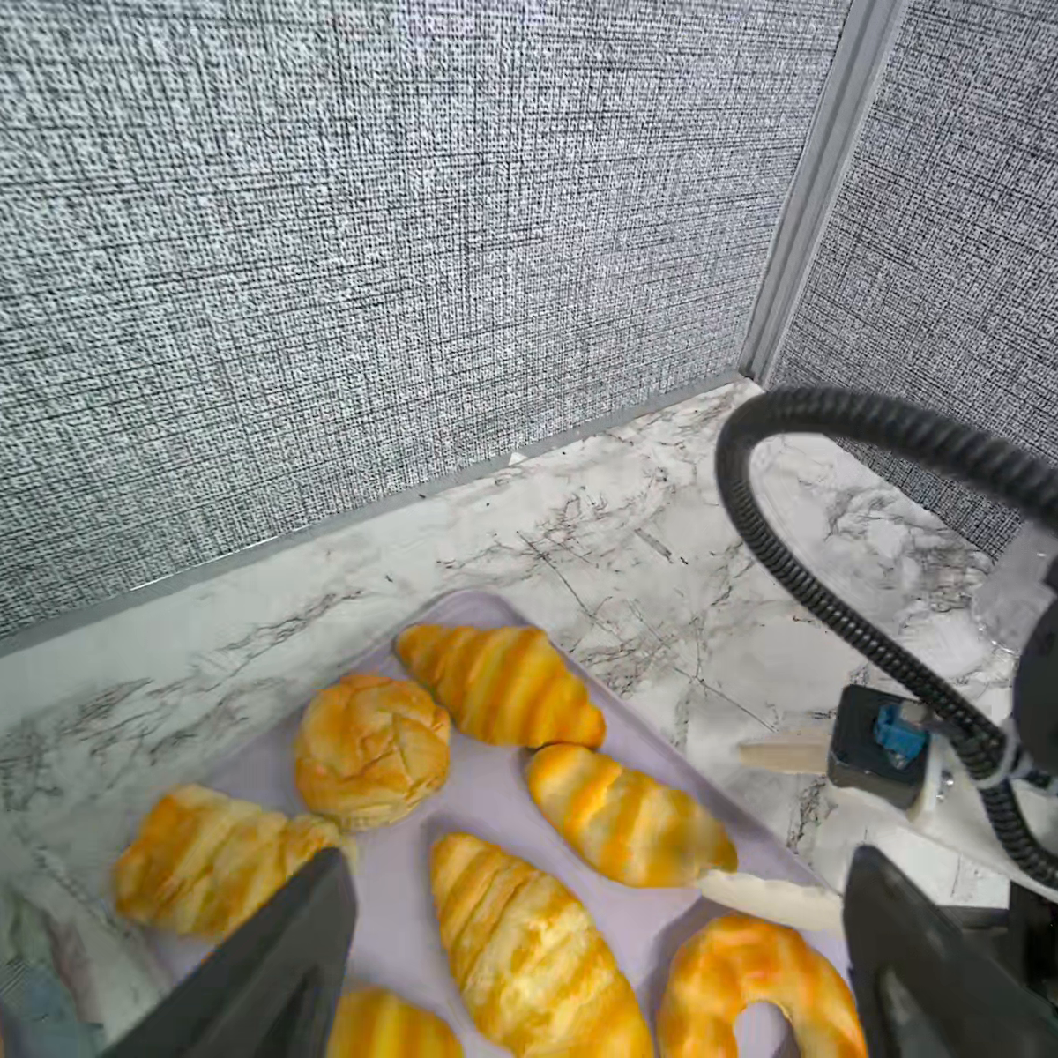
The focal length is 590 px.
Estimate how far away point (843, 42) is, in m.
0.58
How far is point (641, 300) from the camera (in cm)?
62.2
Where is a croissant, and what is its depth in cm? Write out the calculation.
Pixel: (526, 943)
Opposite edges: (460, 991), (594, 924)
Apparent size = √((594 − 460)² + (991 − 924)²) = 150 px
True size ≈ 6.9 cm
Distance = focal length × true size / apparent size = 590 × 6.9 / 150 = 27.1 cm
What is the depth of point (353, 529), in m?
0.49
